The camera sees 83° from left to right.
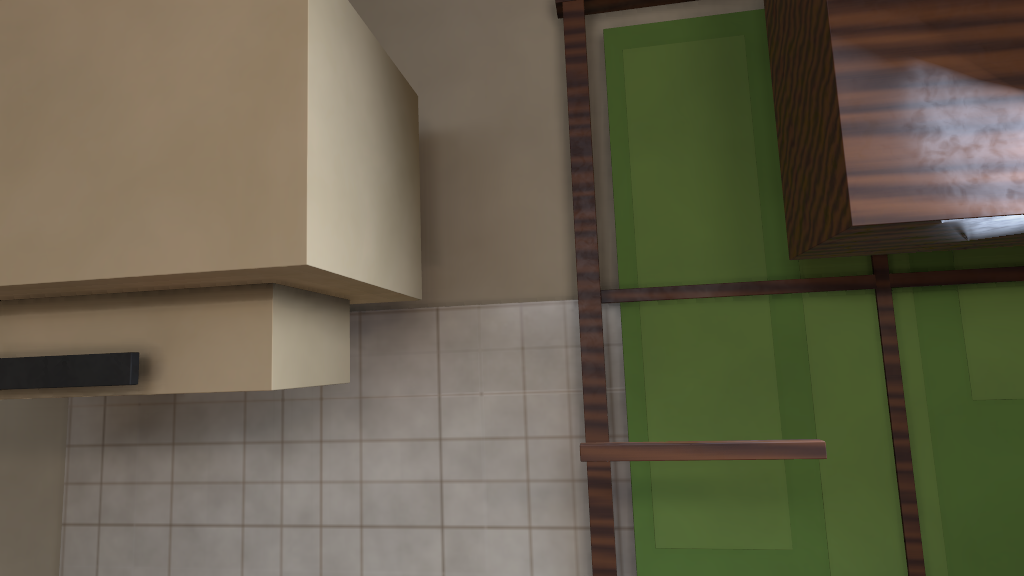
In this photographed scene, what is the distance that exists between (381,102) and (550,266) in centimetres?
64.1

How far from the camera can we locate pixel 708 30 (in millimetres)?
1620

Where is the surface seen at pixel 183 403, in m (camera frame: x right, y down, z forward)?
(-1.000, 0.352, 1.777)

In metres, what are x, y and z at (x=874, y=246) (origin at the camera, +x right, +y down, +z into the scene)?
(0.775, -0.089, 1.248)

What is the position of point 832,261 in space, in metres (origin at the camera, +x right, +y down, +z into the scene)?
(0.821, -0.068, 1.495)

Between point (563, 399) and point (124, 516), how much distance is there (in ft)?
4.53

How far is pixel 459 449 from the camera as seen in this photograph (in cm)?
162.2

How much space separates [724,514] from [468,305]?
2.828 feet

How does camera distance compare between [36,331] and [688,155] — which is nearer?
[36,331]

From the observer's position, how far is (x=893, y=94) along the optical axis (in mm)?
1047

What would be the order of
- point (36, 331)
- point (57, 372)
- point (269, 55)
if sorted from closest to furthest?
point (269, 55), point (57, 372), point (36, 331)

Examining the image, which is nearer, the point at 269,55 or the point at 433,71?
the point at 269,55

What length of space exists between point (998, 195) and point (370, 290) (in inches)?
46.49

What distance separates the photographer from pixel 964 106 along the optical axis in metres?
1.03

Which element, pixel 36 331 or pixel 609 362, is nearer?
pixel 36 331

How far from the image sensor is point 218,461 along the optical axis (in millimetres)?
1736

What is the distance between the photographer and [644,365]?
5.056 feet

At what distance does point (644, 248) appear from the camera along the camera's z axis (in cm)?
157.7

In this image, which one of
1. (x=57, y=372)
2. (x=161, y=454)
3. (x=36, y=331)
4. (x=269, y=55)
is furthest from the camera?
(x=161, y=454)

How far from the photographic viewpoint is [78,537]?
1782mm

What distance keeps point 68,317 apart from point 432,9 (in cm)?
129.1

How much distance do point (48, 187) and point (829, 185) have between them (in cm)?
142.7

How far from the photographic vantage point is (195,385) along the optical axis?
1096mm
